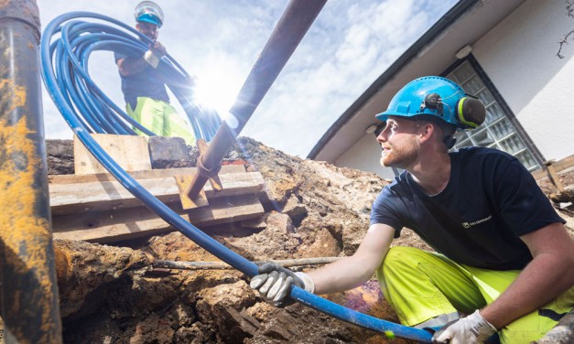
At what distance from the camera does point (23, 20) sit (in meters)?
0.92

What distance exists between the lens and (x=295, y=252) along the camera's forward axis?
2.59 metres

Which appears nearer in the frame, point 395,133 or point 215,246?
point 215,246

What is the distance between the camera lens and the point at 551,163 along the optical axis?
4.35m

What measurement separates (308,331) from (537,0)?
6.26 meters

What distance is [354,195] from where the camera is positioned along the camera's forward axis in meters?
3.98

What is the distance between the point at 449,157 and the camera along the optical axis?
6.48 ft

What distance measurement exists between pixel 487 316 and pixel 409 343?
0.43 meters

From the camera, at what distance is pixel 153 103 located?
14.2 ft

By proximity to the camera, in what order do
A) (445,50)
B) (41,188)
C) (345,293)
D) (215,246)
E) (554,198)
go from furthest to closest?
(445,50), (554,198), (345,293), (215,246), (41,188)

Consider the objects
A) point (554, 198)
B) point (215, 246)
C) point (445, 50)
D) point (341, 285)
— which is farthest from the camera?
point (445, 50)

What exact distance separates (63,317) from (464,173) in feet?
7.96

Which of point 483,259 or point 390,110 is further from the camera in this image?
point 390,110

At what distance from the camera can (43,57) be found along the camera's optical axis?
2.50 metres

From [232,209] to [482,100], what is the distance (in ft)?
17.8

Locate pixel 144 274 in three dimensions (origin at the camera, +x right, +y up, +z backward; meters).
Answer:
(-0.87, -0.62, -1.79)

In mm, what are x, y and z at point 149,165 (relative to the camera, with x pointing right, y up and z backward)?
(-1275, 64, -2746)

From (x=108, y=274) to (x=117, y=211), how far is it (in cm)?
71

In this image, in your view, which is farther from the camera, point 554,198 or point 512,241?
point 554,198

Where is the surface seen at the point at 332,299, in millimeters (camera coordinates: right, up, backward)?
(305, -851, -1971)

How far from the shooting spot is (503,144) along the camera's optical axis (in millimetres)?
5375

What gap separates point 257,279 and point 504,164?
150cm

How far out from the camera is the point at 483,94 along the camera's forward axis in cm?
560
